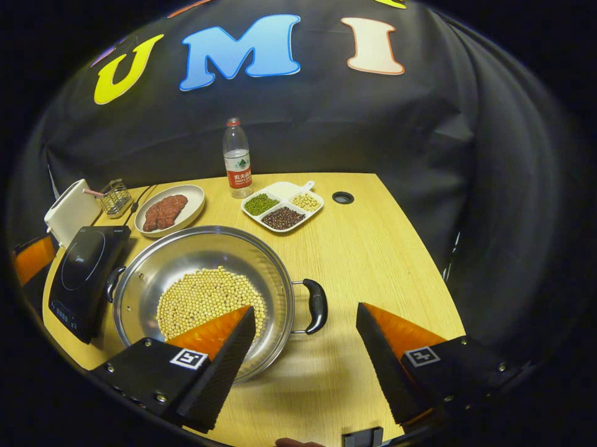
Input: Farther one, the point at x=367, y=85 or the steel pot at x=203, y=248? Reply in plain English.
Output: The point at x=367, y=85 is the more distant one.
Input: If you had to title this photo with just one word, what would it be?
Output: Cooking
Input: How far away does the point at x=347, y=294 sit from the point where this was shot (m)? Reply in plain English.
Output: I'd say 0.267m.
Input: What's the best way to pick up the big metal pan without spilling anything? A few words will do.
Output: Lift level by both handles
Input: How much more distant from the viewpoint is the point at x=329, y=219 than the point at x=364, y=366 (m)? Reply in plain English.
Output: About 0.234m further away.
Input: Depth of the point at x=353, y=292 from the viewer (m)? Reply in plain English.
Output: That's 0.270m.
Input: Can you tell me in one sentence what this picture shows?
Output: Two black-and-orange gripper fingers reach over a wooden table holding a steel pot of yellowish beans, a divided dish of beans, a plate of reddish food, a bottle and a black cooktop.
